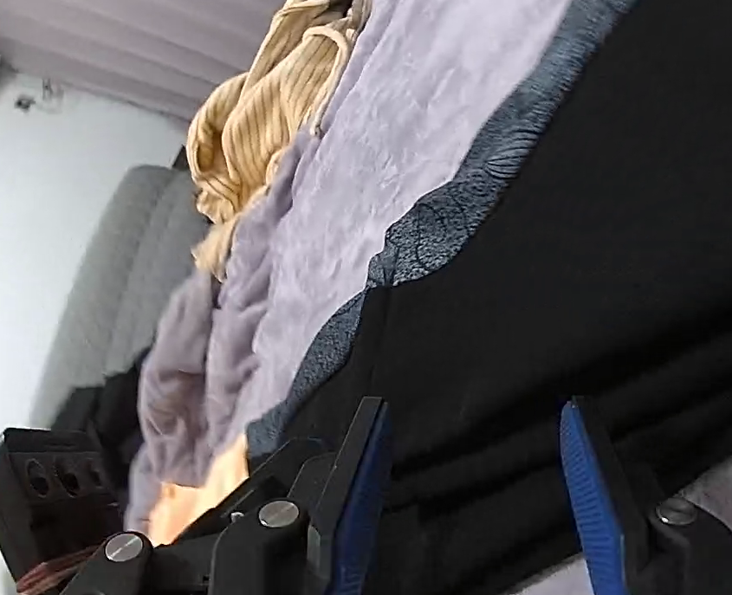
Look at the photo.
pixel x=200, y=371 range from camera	89.9 cm.
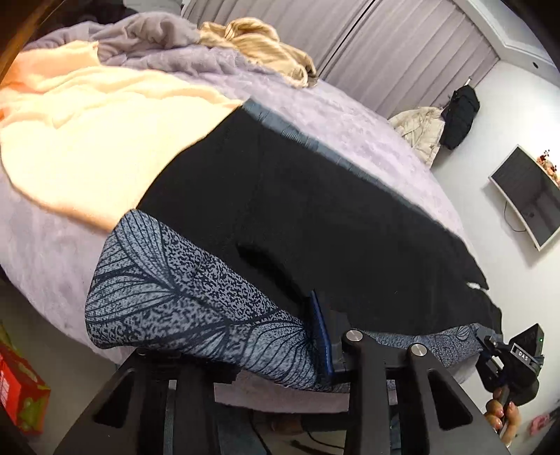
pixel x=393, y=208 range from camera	31.7 cm.
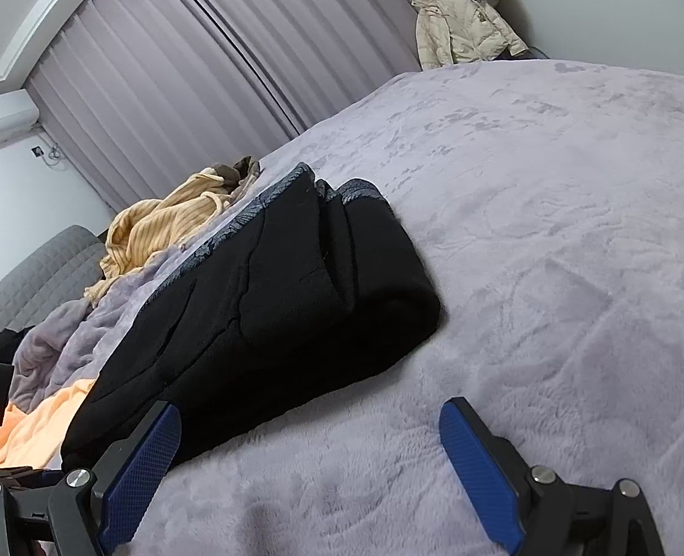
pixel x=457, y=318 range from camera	13.6 cm.
